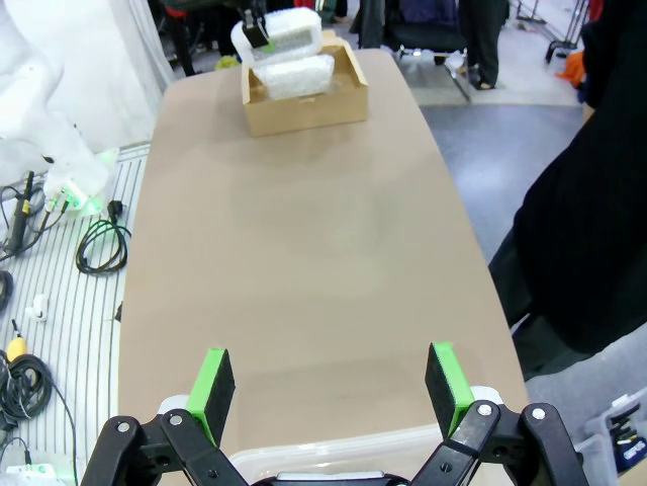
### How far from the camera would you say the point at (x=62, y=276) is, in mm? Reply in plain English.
Looking through the camera, the point at (x=62, y=276) is about 737 mm away.

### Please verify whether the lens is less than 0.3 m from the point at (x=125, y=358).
no

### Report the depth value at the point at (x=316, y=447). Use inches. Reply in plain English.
The point at (x=316, y=447) has a depth from the camera of 14.3 in.

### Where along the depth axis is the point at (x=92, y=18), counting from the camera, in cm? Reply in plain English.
Relative to the camera, the point at (x=92, y=18) sits at a depth of 123.3 cm.

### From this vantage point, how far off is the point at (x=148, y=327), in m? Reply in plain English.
The point at (x=148, y=327) sits 0.528 m from the camera.

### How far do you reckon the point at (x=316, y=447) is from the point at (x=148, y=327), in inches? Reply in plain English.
The point at (x=316, y=447) and the point at (x=148, y=327) sit about 12.9 in from each other.

